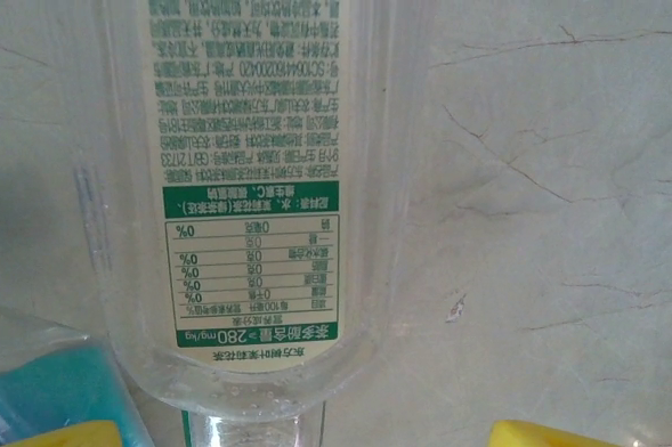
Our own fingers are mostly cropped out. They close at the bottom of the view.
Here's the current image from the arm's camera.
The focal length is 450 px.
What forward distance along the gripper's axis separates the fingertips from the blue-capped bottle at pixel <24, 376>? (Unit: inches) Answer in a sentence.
Along the tool axis, the blue-capped bottle at pixel <24, 376> sits beyond the tool tip by 1.5 inches.
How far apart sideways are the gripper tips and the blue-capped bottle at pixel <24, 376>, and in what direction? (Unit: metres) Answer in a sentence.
The arm's lateral step to align the jaws with the blue-capped bottle at pixel <24, 376> is 0.083 metres left.
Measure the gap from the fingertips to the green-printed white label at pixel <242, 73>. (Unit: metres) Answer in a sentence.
From the fingertips, the distance to the green-printed white label at pixel <242, 73> comes to 0.071 metres.
